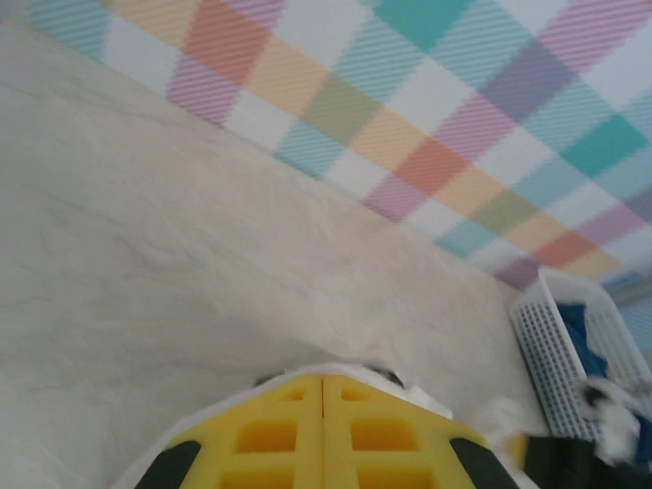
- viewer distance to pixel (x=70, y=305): 0.368 m.
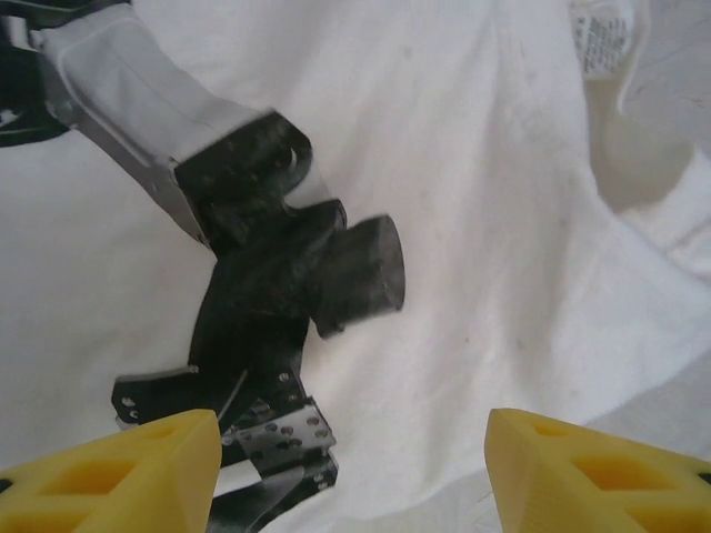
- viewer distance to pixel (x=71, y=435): 0.145 m.
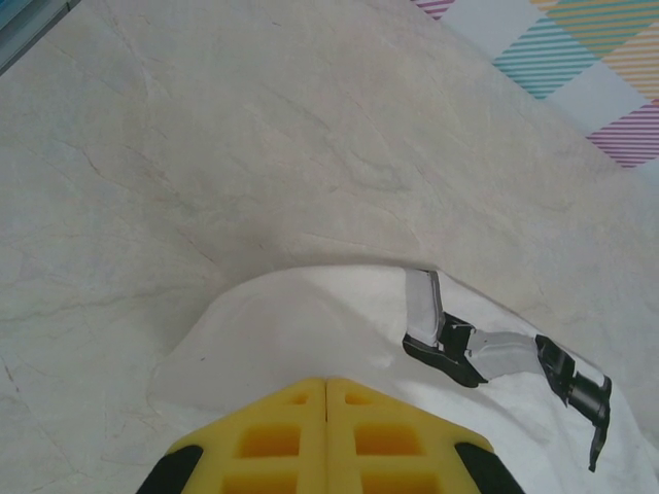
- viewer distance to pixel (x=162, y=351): 0.282 m.
